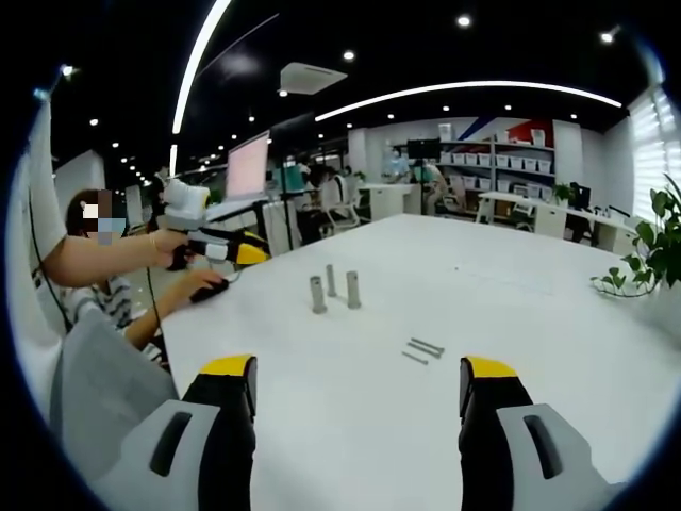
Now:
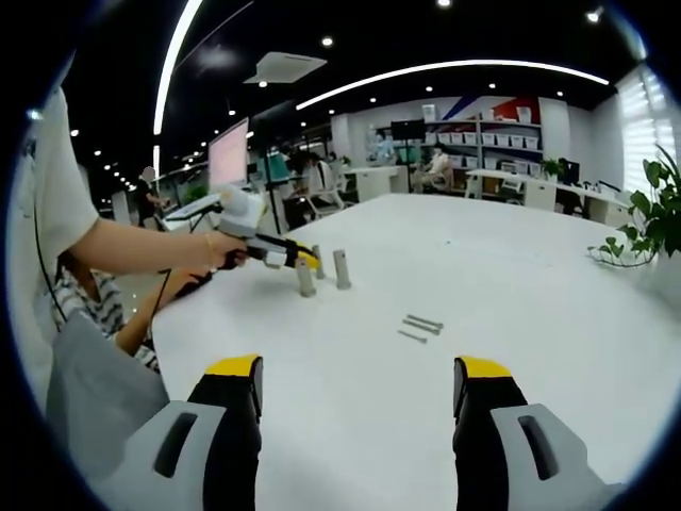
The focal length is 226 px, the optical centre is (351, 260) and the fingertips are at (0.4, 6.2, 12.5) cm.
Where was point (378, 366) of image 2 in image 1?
[382, 384]
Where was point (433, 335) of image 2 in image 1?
[434, 359]
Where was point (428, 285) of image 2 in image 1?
[433, 310]
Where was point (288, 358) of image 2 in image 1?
[294, 371]
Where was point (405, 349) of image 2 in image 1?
[408, 371]
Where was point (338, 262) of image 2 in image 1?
[351, 283]
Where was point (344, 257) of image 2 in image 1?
[356, 278]
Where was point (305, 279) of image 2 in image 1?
[318, 297]
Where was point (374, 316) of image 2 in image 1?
[380, 337]
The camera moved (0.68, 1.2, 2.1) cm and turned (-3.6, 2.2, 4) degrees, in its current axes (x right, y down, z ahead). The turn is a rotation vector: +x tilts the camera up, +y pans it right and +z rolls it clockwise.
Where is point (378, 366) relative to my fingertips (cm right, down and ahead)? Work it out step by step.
In image 1: (382, 384)
Lens distortion: too large to triangulate
Depth: about 22.1 cm
Right of the camera: about 2.9 cm
Down from the camera: about 11.3 cm
Offset = (right, down, depth) - fingertips = (2.9, 11.3, 22.1) - (0.4, 6.2, 12.5) = (2.5, 5.1, 9.6) cm
If I closed now, would that point be between the fingertips? no
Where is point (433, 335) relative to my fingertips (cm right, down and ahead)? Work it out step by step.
In image 1: (434, 359)
Lens distortion: too large to triangulate
Depth: about 25.0 cm
Right of the camera: about 10.0 cm
Down from the camera: about 9.1 cm
Offset = (right, down, depth) - fingertips = (10.0, 9.1, 25.0) - (0.4, 6.2, 12.5) = (9.6, 2.9, 12.5) cm
If I closed now, would that point be between the fingertips? no
